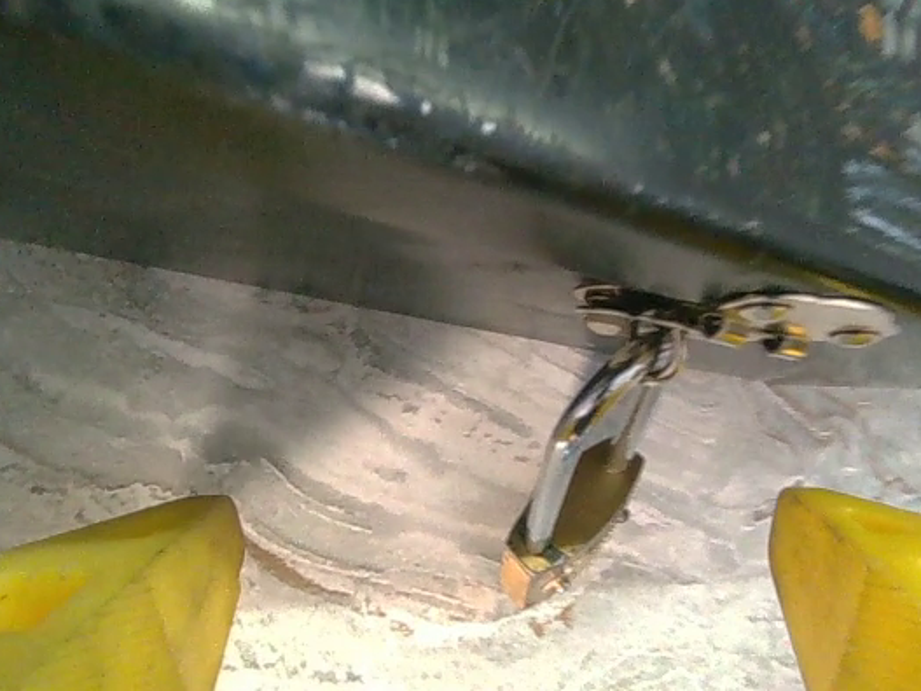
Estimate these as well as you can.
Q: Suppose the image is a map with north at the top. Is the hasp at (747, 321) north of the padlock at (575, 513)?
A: yes
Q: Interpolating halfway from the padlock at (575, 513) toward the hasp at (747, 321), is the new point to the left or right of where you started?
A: right
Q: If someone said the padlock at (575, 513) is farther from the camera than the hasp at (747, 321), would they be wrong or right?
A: right
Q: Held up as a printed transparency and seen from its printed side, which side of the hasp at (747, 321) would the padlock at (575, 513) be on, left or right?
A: left
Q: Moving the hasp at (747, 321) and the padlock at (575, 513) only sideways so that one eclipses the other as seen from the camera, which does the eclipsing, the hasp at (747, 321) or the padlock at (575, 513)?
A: the hasp
